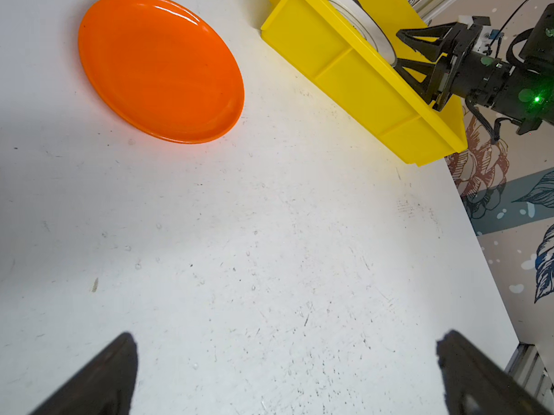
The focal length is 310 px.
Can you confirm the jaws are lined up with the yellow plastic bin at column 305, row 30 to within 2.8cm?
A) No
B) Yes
A) No
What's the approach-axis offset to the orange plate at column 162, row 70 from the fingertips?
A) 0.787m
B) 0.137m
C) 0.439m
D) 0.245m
D) 0.245m
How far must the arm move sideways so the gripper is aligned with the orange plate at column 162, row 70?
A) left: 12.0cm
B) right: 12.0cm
A) left: 12.0cm
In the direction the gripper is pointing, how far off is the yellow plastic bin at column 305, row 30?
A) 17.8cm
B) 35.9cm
B) 35.9cm
